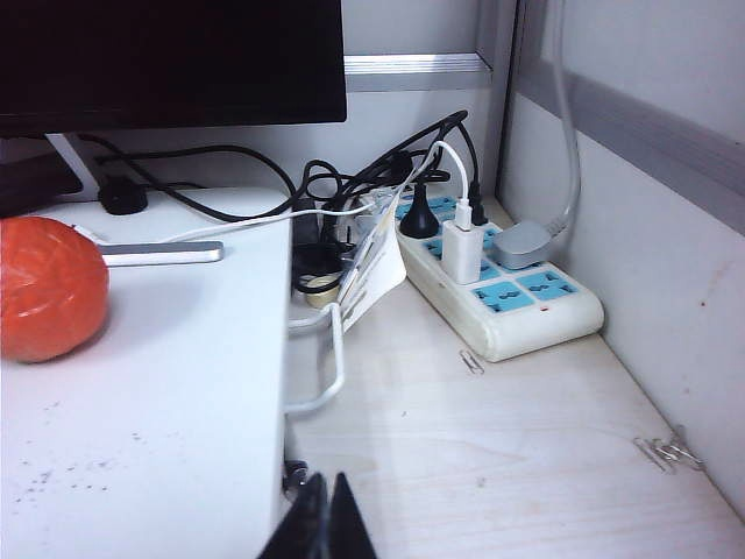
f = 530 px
**Question:** What's the fingertip-to-target distance if the target is the white power strip at <502, 287>, in m?
**Answer:** 0.334 m

